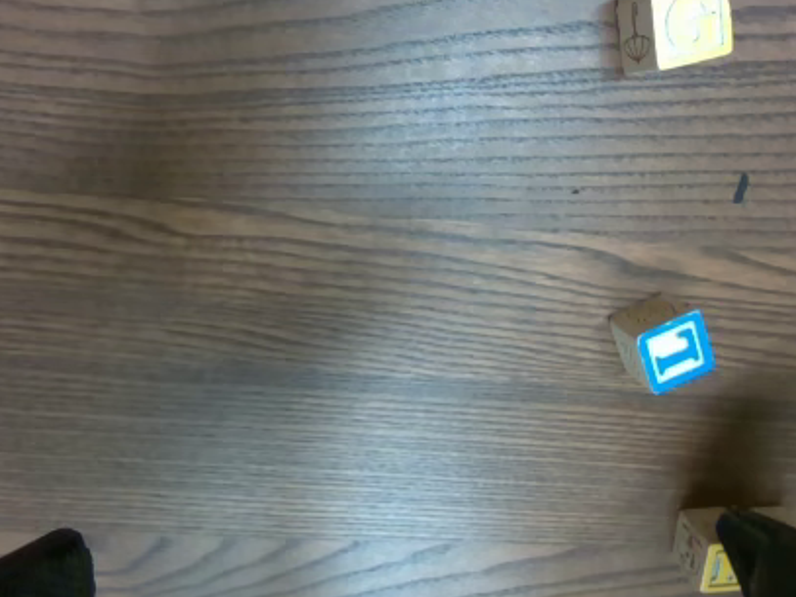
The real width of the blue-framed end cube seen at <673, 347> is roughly 3.1 centimetres.
